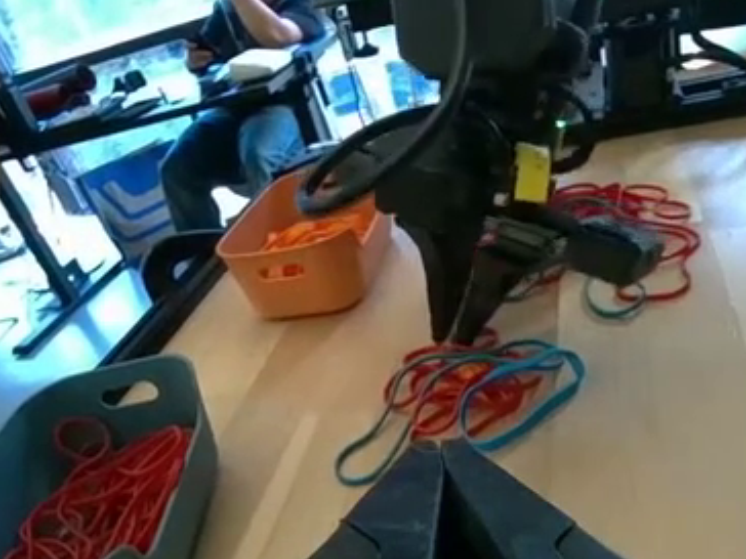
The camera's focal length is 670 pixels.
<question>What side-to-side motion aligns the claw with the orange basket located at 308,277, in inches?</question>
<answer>left by 2.4 inches</answer>
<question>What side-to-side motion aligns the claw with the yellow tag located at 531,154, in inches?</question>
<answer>right by 2.3 inches</answer>
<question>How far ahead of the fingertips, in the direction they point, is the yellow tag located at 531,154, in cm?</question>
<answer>22.4 centimeters</answer>
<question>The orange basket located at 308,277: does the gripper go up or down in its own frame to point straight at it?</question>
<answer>down</answer>
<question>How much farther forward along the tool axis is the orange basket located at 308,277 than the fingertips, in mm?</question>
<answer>344 millimeters</answer>
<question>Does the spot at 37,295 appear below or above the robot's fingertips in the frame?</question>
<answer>above</answer>
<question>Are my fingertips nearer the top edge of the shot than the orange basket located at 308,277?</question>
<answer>no</answer>
